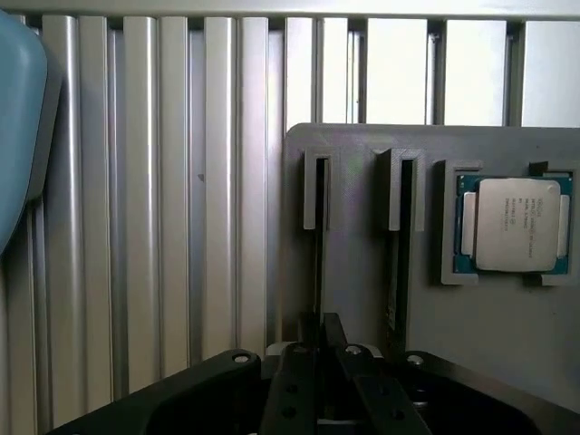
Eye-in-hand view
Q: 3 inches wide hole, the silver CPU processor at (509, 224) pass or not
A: Yes.
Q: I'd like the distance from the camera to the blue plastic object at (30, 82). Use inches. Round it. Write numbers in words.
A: Six inches.
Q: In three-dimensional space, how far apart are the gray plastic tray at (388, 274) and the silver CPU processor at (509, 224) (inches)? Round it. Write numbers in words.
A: Two inches.
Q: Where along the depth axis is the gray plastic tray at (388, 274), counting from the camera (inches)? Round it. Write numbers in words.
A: Seven inches.
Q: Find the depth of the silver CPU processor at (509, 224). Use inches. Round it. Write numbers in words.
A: Six inches.
